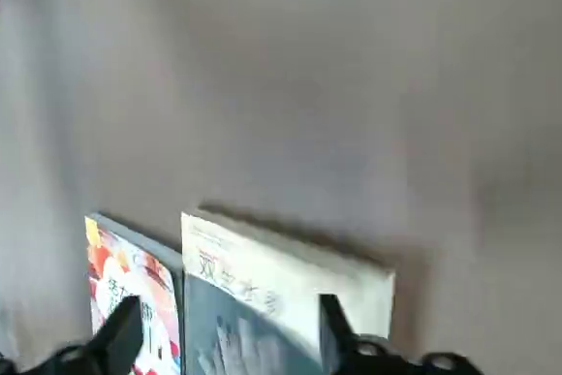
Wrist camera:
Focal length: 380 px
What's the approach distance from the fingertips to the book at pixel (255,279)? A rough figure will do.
9 cm.
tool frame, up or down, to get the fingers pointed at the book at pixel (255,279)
Down.
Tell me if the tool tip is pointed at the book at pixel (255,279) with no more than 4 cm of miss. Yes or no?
Yes.
